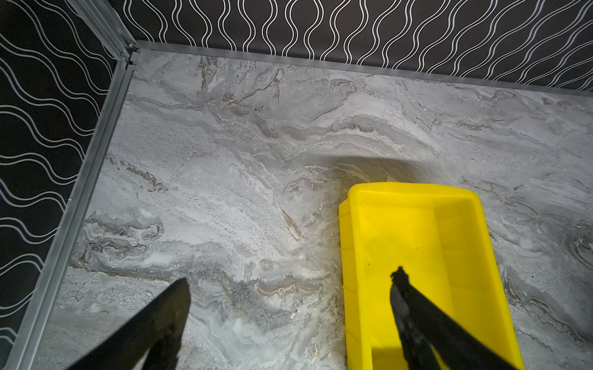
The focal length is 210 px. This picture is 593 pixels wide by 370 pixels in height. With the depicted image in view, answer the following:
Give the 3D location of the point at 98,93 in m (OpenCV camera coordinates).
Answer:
(-0.371, -0.150, 0.394)

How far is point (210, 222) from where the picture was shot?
31.3 cm

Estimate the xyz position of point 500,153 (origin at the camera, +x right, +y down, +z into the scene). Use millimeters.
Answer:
(394, -42, 393)

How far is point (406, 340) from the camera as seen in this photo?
3.34 inches

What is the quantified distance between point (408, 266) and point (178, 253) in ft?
1.11

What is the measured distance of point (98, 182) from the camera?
31.9 centimetres

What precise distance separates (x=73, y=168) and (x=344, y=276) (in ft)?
1.55

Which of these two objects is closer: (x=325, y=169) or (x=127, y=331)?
(x=127, y=331)

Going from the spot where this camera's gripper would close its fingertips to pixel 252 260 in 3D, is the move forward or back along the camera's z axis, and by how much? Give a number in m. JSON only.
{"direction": "forward", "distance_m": 0.206}

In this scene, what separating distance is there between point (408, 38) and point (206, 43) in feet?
1.32

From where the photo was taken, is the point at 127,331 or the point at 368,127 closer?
the point at 127,331

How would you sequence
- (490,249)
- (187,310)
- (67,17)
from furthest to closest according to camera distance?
(67,17)
(490,249)
(187,310)

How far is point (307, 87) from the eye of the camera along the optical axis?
40.7cm

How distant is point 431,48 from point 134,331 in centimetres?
55.5

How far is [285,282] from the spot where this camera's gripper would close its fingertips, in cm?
22.0

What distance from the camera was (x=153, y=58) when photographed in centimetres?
39.5

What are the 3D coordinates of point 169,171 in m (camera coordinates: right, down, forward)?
(-0.197, -0.009, 0.331)

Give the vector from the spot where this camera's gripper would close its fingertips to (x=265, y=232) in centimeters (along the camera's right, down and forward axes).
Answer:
(-4.2, 2.8, 21.9)

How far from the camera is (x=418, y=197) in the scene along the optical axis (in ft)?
0.93

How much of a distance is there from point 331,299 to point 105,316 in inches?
11.78

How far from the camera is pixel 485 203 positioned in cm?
35.8

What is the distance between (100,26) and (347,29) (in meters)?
0.45

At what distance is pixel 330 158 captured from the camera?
1.186ft

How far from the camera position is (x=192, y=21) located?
39.0 cm

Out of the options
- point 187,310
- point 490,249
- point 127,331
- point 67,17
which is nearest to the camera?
point 127,331

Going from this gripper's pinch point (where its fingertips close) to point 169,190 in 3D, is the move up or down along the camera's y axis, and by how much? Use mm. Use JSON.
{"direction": "up", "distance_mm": 32}

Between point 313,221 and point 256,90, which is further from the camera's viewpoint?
point 256,90
